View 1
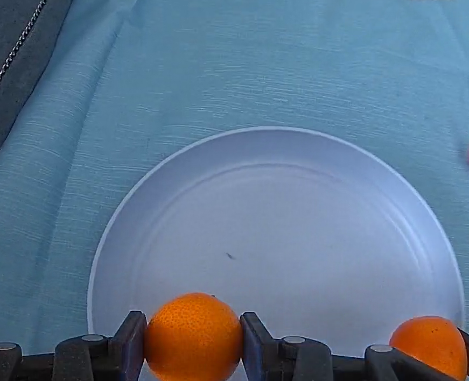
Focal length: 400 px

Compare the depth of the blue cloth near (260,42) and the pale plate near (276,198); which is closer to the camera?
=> The pale plate.
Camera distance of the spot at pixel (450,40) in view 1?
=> Roughly 328 millimetres.
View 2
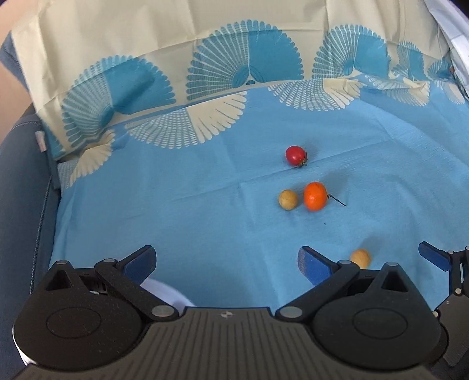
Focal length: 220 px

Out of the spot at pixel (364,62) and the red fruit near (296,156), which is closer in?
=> The red fruit near (296,156).
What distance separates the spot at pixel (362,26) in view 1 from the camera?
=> Roughly 322 millimetres.
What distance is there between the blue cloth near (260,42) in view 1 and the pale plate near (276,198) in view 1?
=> Roughly 142 millimetres.
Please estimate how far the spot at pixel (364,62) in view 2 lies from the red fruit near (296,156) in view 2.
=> Roughly 400 millimetres.
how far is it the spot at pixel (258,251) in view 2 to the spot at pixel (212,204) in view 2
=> Roughly 93 millimetres.
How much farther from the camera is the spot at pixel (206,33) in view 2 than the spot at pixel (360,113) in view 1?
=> 59 millimetres.
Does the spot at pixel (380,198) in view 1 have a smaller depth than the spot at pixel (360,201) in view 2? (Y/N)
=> Y.
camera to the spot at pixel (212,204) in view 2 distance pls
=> Roughly 304 millimetres.
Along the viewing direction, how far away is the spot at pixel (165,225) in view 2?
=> Roughly 295 millimetres.
